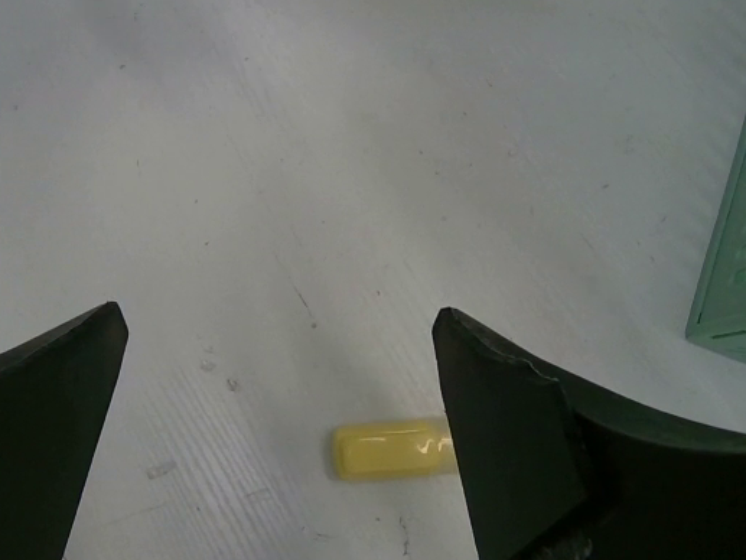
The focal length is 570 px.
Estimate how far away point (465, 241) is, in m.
0.276
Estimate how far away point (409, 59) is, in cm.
30.3
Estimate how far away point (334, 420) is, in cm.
26.2
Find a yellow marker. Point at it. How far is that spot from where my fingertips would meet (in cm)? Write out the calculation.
Where the fingertips would meet: at (278, 321), depth: about 14.9 cm
Yellow marker: at (398, 448), depth: about 24.2 cm
Ahead = object depth - fingertip depth = 24.2 - 14.9 = 9.3 cm
Right of the fingertips: about 4.8 cm
Down from the fingertips: about 6.5 cm
Straight-line distance = sqrt(ahead^2 + right^2 + down^2) = sqrt(9.3^2 + 4.8^2 + 6.5^2) = 12.3 cm
